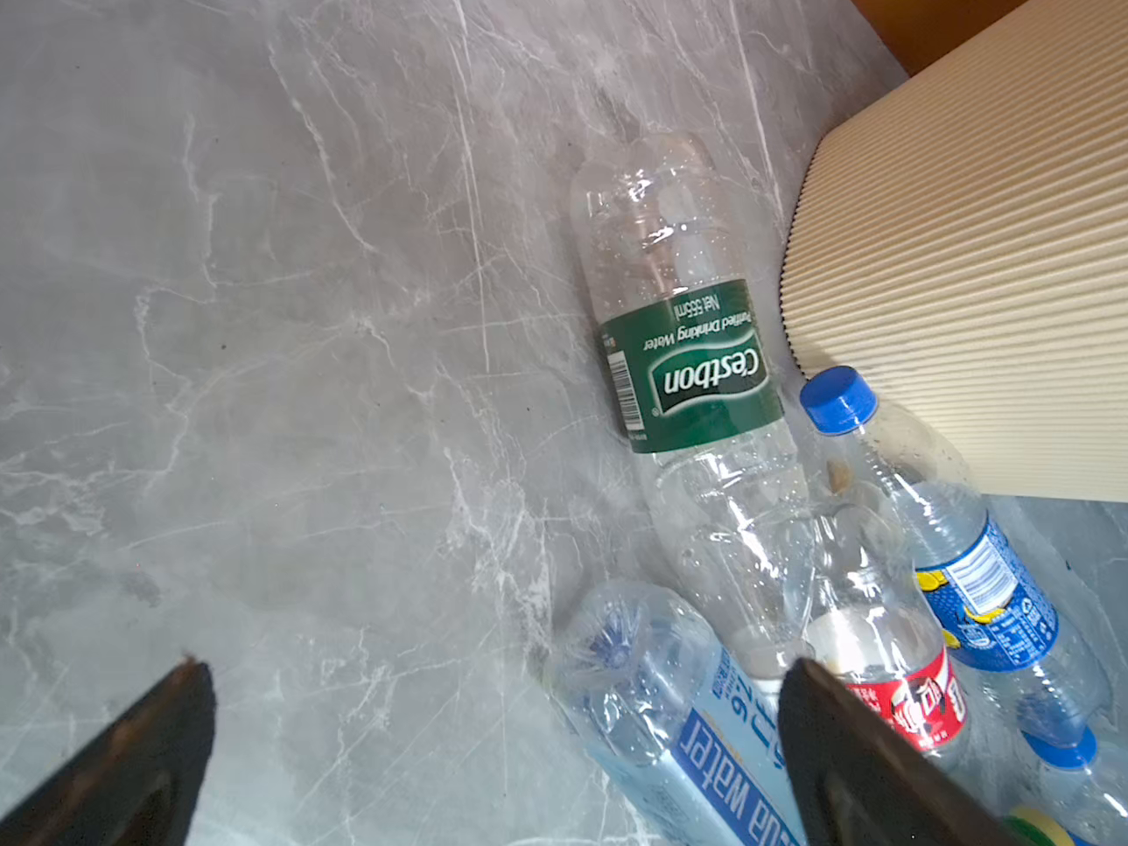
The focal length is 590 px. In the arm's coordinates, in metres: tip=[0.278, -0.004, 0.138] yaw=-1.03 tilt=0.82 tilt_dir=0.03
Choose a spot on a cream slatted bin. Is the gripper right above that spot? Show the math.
Cream slatted bin: at (1076, 236)
Spot straight below the gripper: (321, 599)
Error right in the picture ≈ 0.256 m
Error up in the picture ≈ 0.123 m
Picture right, in the arm's axes = (cos(yaw), sin(yaw)) = (cos(-1.03), sin(-1.03)) = (0.515, -0.857)
Picture up, in the arm's axes = (-sin(yaw), cos(yaw)) = (0.857, 0.515)
Move = error right × picture right + error up × picture up = 0.256 × (0.515, -0.857) + 0.123 × (0.857, 0.515) = (0.237, -0.156) m
Goal = tip + move = (0.278, -0.004) + (0.237, -0.156) = (0.515, -0.160) m
Distance to move = √(0.237² + (-0.156)²) = 0.284 m
Lined up (within 0.02 m)? 0.284 ≥ 0.02, so no
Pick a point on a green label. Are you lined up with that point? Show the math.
Green label: at (686, 357)
Spot straight below the gripper: (321, 599)
Error right in the picture ≈ 0.122 m
Error up in the picture ≈ 0.081 m
Picture right, in the arm's axes = (cos(yaw), sin(yaw)) = (cos(-1.03), sin(-1.03)) = (0.515, -0.857)
Picture up, in the arm's axes = (-sin(yaw), cos(yaw)) = (0.857, 0.515)
Move = error right × picture right + error up × picture up = 0.122 × (0.515, -0.857) + 0.081 × (0.857, 0.515) = (0.132, -0.063) m
Goal = tip + move = (0.278, -0.004) + (0.132, -0.063) = (0.410, -0.067) m
Distance to move = √(0.132² + (-0.063)²) = 0.146 m
Lined up (within 0.02 m)? 0.146 ≥ 0.02, so no
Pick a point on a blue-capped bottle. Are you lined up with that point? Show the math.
Blue-capped bottle: at (1012, 638)
Spot straight below the gripper: (321, 599)
Error right in the picture ≈ 0.334 m
Error up in the picture ≈ -0.035 m
Picture right, in the arm's axes = (cos(yaw), sin(yaw)) = (cos(-1.03), sin(-1.03)) = (0.515, -0.857)
Picture up, in the arm's axes = (-sin(yaw), cos(yaw)) = (0.857, 0.515)
Move = error right × picture right + error up × picture up = 0.334 × (0.515, -0.857) + (-0.035) × (0.857, 0.515) = (0.142, -0.304) m
Goal = tip + move = (0.278, -0.004) + (0.142, -0.304) = (0.420, -0.308) m
Distance to move = √(0.142² + (-0.304)²) = 0.336 m
Lined up (within 0.02 m)? 0.336 ≥ 0.02, so no
